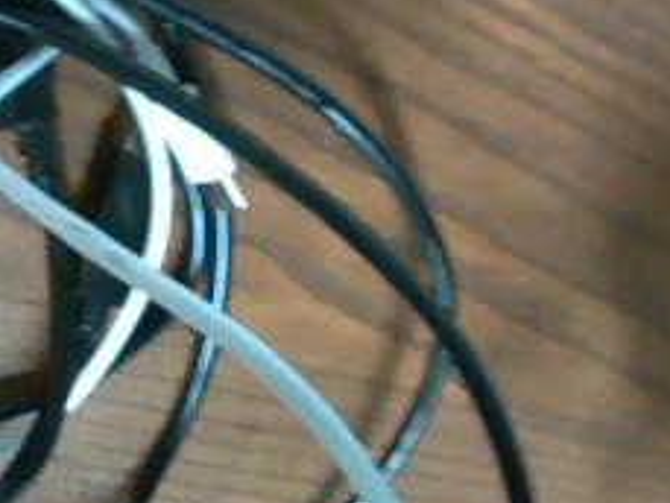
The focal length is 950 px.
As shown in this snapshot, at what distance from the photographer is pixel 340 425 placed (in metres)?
0.205

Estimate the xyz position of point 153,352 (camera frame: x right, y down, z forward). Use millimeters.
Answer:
(-37, 20, 189)

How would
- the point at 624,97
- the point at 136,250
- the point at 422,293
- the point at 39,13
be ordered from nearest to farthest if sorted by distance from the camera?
the point at 39,13 → the point at 136,250 → the point at 422,293 → the point at 624,97

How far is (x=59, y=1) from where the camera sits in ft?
0.511

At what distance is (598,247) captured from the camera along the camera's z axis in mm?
244

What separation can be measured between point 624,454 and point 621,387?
20mm

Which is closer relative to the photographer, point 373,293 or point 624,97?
point 373,293

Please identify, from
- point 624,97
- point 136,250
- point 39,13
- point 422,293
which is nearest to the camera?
point 39,13

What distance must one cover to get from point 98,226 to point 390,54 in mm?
72

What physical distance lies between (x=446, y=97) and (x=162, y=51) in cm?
6.6

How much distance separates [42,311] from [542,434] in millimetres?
135

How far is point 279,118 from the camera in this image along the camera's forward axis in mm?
193

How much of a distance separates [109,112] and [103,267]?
2.9cm

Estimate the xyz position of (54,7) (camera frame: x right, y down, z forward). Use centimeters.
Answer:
(-4.7, -4.0, 15.6)

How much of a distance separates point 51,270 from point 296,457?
7.2 centimetres

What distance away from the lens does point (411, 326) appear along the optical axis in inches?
8.66

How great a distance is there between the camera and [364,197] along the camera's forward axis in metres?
0.207

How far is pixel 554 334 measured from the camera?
24.3 cm

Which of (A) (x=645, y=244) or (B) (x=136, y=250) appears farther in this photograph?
(A) (x=645, y=244)

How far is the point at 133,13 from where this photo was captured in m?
0.170

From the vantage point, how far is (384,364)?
0.218 meters

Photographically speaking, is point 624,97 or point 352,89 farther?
point 624,97

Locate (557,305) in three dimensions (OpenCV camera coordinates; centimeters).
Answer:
(5.4, 1.4, 24.1)
